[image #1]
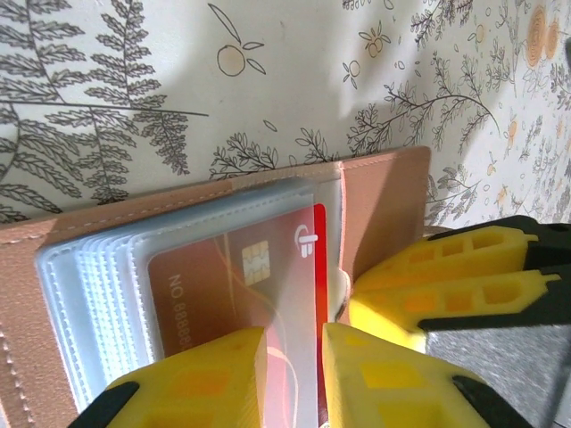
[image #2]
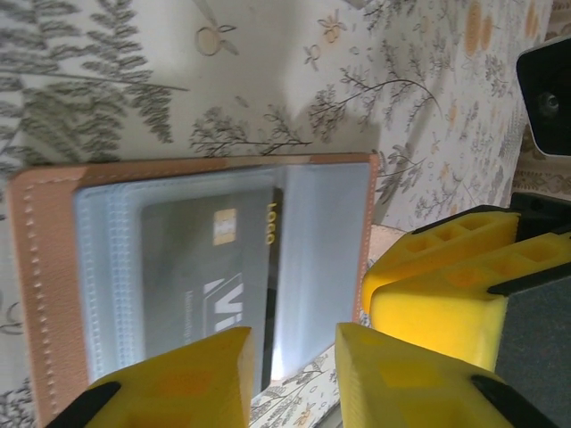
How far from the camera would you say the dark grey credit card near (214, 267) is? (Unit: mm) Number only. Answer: 109
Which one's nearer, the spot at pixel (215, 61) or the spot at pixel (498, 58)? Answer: spot at pixel (215, 61)
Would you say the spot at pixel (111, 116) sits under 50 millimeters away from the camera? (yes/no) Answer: no
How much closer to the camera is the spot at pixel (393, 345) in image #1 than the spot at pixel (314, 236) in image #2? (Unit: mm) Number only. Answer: 73
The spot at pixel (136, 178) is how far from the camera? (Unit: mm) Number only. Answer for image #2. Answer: 90
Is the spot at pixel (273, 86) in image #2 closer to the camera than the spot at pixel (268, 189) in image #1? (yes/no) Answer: no
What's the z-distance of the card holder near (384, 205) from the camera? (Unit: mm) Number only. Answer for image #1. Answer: 142
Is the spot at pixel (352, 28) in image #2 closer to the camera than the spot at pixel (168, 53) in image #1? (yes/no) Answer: no
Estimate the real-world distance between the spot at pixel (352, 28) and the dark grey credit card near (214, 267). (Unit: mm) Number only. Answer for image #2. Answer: 123
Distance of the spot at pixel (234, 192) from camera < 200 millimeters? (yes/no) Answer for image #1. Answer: yes
